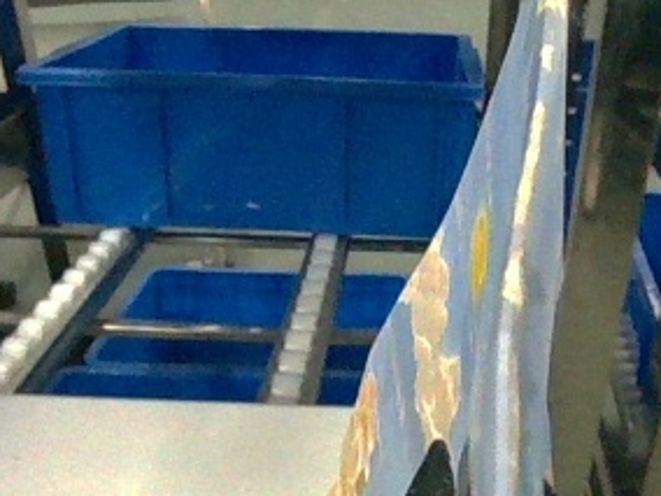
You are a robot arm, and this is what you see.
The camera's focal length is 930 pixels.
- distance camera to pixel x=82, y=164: 98.6 cm.
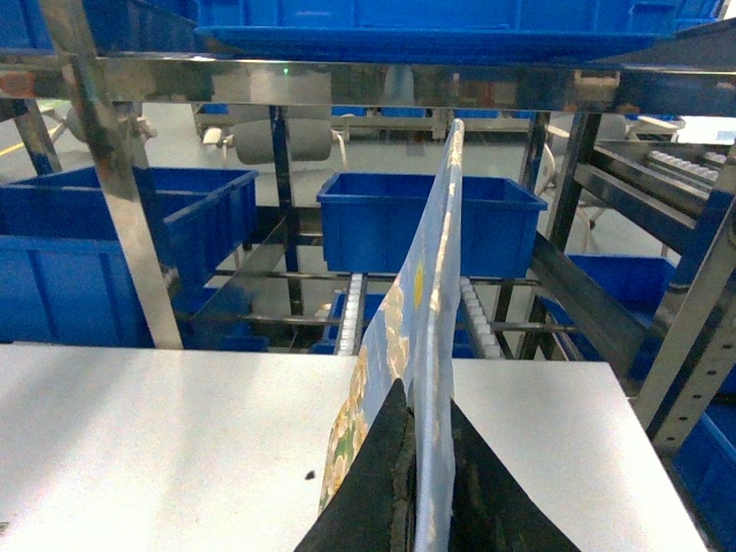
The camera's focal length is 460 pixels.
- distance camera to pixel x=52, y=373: 55.7 cm.
